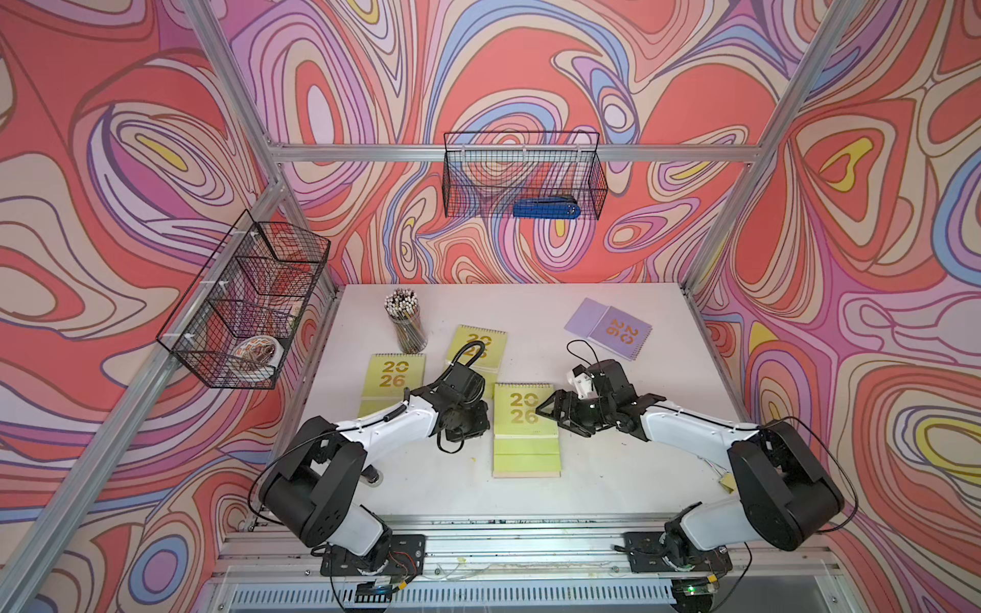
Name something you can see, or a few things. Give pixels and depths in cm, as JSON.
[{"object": "purple 2026 calendar", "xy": [609, 327], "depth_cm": 110.8}, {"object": "peach 2026 calendar", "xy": [497, 474], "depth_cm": 84.9}, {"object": "beige and black stapler", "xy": [369, 475], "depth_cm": 80.7}, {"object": "clear cup of coloured pencils", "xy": [402, 305], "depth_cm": 92.7}]
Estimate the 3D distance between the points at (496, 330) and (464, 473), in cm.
41.2
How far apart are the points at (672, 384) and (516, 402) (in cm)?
42.5
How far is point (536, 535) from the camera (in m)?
0.784
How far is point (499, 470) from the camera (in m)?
0.834
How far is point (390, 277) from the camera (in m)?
1.232
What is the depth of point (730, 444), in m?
0.486
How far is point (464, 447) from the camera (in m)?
0.766
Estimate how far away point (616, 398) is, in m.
0.711
